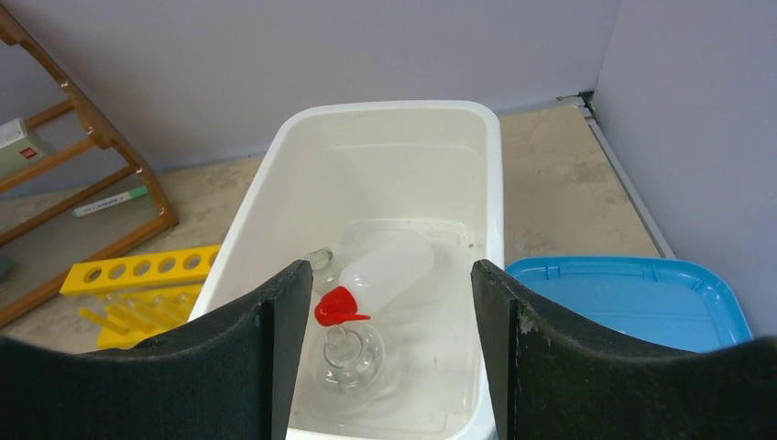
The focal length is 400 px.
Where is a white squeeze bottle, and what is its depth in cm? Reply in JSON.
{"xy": [387, 270], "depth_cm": 42.4}
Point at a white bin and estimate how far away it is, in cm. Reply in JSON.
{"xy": [376, 169], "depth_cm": 47.8}
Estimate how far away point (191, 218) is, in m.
0.619
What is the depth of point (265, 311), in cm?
9.6
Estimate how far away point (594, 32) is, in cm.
58.6
